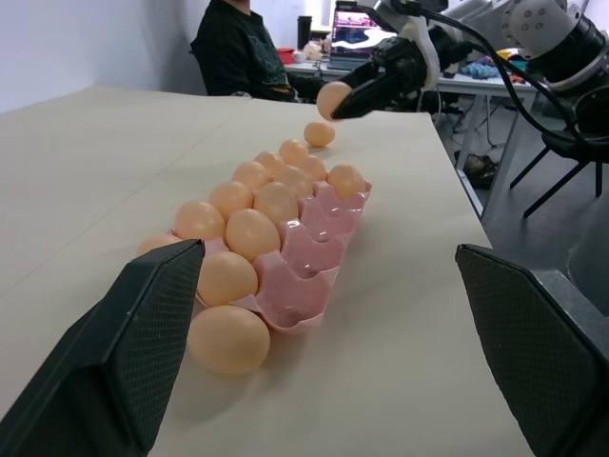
Question: Depth of pixel (284, 266) from the viewer? Tell me briefly.
Answer: Close to 236mm.

Question: Depth of pixel (192, 213) from the viewer? Tell me briefly.
Answer: Close to 265mm.

Question: Depth of pixel (575, 114) from the viewer? Tell me briefly.
Answer: Close to 369mm.

Question: Depth of pixel (218, 298) from the viewer? Tell me briefly.
Answer: Close to 212mm.

Question: Depth of pixel (350, 113) from the viewer? Tell me briefly.
Answer: Close to 368mm.

Question: Depth of pixel (370, 275) from the viewer? Tell me briefly.
Answer: Close to 316mm.

Question: If I'm looking through this camera, how far away is pixel (313, 381)? Answer in a sentence.
Answer: The depth is 220mm.

Question: What is the Euclidean distance between pixel (218, 298) and pixel (350, 113)? Tell me briefly.
Answer: About 238mm.

